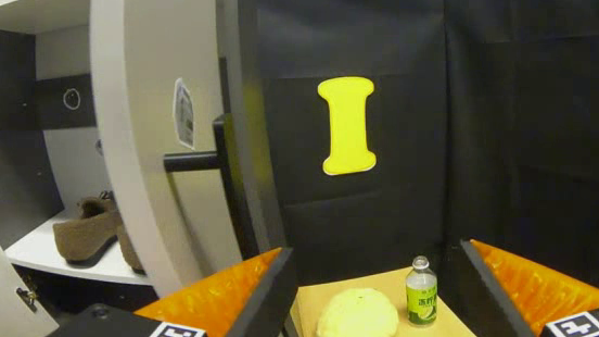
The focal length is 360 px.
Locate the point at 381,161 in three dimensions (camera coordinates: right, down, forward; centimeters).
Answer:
(26.5, -2.2, 111.0)

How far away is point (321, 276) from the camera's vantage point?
1181 mm

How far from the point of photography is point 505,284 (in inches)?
3.91

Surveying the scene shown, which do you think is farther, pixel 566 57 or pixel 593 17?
pixel 566 57

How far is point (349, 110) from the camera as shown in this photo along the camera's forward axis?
1.04 m

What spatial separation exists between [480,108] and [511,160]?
21.3 centimetres

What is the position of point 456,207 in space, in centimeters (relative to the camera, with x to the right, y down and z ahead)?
(54.3, 17.6, 114.1)

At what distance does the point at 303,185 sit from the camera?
1.08 metres

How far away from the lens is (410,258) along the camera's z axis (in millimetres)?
1252

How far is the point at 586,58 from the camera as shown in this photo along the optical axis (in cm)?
53.3

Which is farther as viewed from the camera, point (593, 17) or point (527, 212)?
point (527, 212)

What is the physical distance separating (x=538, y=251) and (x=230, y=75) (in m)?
0.95

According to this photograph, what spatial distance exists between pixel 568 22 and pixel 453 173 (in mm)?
695

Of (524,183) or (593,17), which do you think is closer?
(593,17)

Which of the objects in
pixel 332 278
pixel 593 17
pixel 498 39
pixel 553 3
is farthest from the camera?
pixel 332 278

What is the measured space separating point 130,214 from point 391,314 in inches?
27.79

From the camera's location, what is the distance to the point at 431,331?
69.4 cm

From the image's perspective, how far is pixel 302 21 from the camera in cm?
93.4

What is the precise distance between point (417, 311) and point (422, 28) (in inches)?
37.05

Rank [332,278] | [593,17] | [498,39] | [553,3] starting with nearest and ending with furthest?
[593,17], [553,3], [498,39], [332,278]

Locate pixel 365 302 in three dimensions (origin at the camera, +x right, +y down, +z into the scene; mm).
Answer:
(128, 347, 719)

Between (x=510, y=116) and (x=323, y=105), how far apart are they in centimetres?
55.1

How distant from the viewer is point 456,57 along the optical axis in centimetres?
97.7
